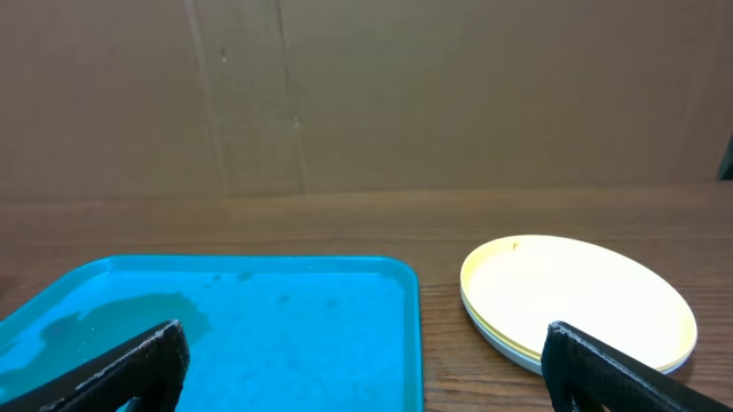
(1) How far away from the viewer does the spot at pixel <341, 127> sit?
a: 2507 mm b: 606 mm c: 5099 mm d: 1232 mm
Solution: b
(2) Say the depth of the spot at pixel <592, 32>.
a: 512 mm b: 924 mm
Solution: a
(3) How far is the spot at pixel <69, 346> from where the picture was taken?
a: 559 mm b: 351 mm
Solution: b
